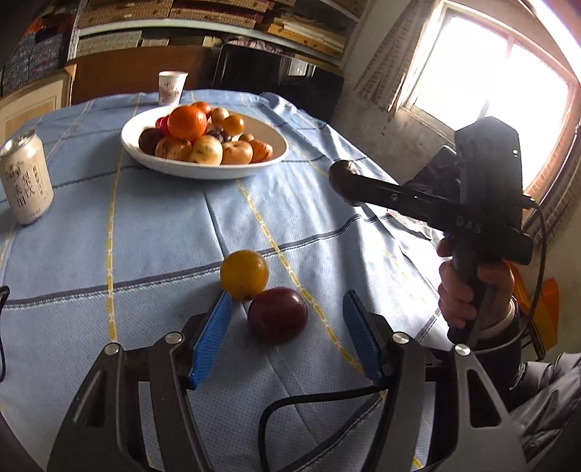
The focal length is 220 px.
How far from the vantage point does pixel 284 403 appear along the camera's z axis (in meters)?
0.115

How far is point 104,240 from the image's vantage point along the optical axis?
15.3cm

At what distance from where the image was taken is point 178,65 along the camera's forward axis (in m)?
0.852

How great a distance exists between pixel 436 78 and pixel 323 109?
0.933 m

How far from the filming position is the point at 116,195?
189mm

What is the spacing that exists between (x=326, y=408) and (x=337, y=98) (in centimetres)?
185.4

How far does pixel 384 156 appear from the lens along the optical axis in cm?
143.2

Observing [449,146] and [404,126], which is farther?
[404,126]

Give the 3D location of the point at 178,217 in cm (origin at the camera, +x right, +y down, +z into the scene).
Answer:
(-10.8, -2.1, 20.2)

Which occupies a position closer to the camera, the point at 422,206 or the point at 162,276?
the point at 422,206

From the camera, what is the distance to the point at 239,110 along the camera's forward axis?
50.1 cm

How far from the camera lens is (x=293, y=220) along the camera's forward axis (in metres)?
0.259

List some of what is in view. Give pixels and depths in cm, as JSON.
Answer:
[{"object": "yellow fruit", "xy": [244, 274], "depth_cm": 15.0}, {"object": "red fruit", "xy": [278, 314], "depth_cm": 13.1}]

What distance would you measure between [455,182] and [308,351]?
1.303 metres

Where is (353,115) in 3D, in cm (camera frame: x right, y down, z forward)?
(51.7, -97.0, 150.0)

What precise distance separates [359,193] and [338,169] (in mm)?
26

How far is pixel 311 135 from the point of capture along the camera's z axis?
0.498 m

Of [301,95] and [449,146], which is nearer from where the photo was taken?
[449,146]
